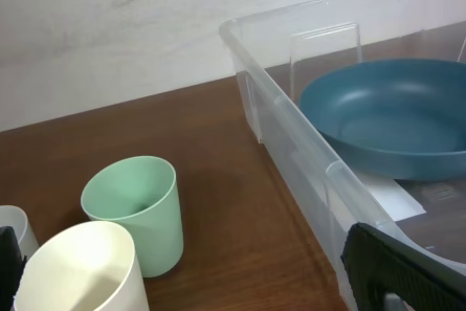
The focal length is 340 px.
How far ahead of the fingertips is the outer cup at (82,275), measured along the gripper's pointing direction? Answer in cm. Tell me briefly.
Close to 10.7 centimetres.
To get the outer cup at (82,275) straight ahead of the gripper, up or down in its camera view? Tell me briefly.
Down, in its own frame.
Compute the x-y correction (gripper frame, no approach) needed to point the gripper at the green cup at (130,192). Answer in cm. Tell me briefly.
It's 5.2 centimetres to the left and 12.6 centimetres down.
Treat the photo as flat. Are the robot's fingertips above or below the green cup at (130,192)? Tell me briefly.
In the photo, the robot's fingertips are below the green cup at (130,192).
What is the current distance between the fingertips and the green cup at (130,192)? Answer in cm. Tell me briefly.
I estimate 23.2 centimetres.
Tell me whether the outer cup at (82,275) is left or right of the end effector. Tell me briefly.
Easy: left.
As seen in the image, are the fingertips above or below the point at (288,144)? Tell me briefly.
The fingertips appear below the point at (288,144) in the image.
